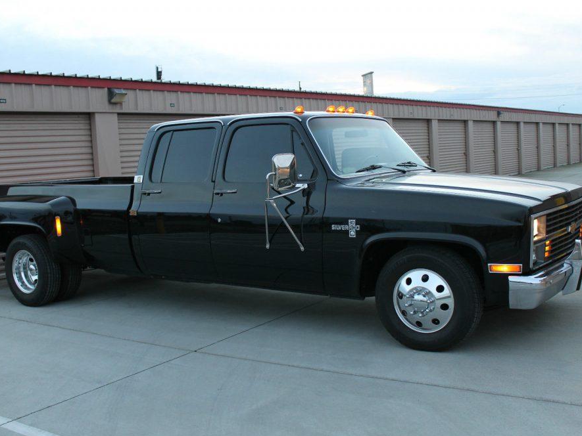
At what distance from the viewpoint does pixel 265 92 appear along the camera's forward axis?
50.2 ft

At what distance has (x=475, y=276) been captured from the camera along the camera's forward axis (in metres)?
4.88

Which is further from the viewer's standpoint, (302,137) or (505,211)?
(302,137)

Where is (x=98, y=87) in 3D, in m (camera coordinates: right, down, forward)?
(-3.29, -2.25, 11.04)

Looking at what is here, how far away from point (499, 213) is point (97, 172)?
7.98 metres

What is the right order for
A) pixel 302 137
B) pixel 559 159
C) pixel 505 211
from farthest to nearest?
pixel 559 159 → pixel 302 137 → pixel 505 211

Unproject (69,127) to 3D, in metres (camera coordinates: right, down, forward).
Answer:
(-3.70, -1.51, 10.73)

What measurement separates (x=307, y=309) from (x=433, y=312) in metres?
2.05

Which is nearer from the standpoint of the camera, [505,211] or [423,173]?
[505,211]

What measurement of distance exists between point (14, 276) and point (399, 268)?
15.9 ft

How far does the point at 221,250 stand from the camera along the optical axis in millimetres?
6067

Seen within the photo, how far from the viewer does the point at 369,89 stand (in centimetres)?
2523

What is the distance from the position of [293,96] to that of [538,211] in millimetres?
12153

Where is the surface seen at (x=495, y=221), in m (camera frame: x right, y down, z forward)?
(1.48, 0.03, 4.71)

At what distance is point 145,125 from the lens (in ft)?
39.4

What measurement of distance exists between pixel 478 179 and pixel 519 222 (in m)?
1.12

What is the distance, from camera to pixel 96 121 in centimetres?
1096

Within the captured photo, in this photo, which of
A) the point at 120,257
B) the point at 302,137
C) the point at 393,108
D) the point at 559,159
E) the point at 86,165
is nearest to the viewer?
the point at 302,137

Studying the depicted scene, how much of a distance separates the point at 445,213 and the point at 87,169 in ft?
25.3

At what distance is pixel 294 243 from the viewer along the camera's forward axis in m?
5.62

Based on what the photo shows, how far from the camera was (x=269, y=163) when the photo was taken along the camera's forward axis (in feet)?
19.3

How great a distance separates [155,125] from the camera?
6773 mm

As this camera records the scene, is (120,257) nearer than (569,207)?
No
